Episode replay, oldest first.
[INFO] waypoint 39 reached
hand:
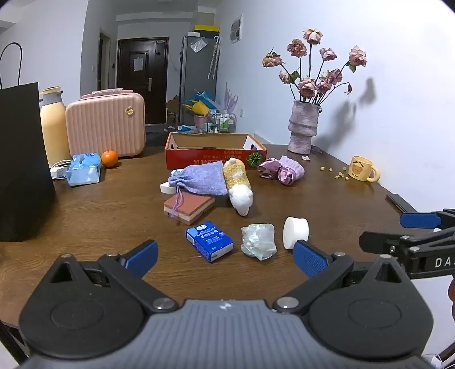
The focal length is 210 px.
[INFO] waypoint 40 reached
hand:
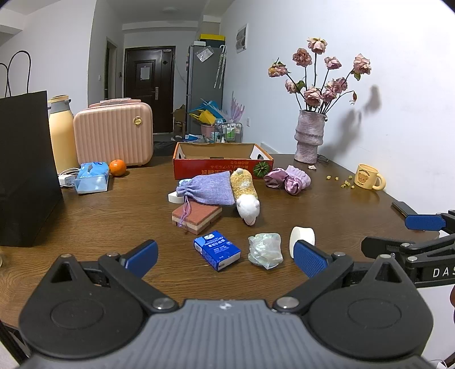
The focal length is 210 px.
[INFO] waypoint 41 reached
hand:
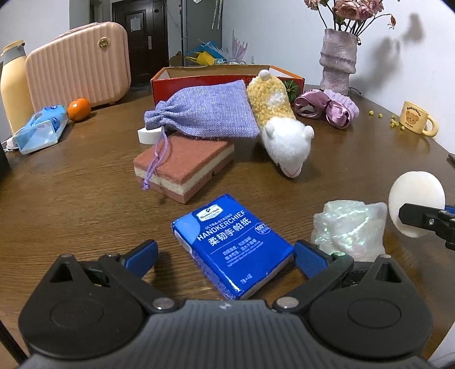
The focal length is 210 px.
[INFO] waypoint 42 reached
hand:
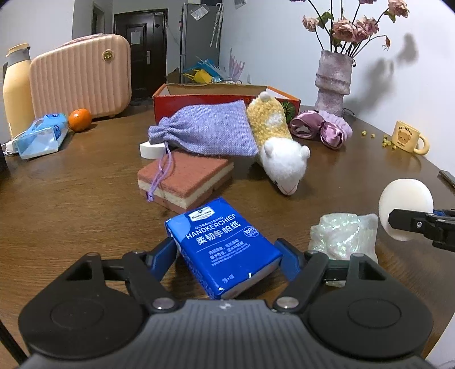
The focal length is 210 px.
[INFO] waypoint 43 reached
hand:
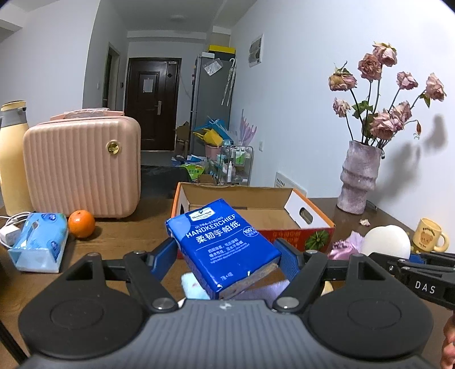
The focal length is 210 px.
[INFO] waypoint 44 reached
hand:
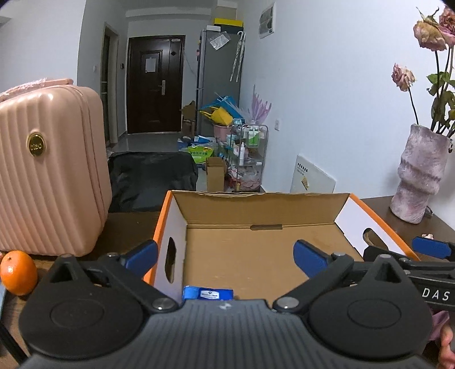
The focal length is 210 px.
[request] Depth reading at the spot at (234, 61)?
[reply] about 242 cm
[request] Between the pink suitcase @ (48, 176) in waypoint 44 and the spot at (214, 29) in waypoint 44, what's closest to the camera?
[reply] the pink suitcase @ (48, 176) in waypoint 44
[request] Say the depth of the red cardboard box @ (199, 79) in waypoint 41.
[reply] about 38 cm
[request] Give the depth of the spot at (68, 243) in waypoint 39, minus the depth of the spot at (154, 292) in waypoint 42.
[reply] 26 cm
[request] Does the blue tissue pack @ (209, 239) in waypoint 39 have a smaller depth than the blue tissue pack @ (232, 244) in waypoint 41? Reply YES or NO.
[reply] NO
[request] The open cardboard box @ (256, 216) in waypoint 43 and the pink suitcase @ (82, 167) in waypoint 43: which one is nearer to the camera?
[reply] the pink suitcase
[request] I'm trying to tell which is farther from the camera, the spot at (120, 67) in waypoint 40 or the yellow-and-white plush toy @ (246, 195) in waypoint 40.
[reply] the spot at (120, 67) in waypoint 40
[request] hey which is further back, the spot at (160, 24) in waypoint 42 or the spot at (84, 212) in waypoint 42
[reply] the spot at (160, 24) in waypoint 42
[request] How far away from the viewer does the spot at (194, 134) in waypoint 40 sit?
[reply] about 328 cm
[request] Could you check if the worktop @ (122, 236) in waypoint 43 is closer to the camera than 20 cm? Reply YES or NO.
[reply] NO
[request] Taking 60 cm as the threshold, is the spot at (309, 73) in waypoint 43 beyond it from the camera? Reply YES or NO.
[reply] YES
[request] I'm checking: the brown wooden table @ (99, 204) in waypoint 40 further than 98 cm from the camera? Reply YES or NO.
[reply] NO
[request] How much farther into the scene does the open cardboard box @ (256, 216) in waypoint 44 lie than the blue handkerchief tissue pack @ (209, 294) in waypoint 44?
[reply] about 15 cm
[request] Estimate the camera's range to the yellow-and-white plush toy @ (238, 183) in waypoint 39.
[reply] about 49 cm
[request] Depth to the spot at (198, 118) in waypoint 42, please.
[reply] about 24 cm
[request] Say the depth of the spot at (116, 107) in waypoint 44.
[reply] about 323 cm
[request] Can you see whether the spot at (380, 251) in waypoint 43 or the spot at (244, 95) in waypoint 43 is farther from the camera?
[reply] the spot at (244, 95) in waypoint 43
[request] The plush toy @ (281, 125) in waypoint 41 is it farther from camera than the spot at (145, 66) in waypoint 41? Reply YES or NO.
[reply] NO
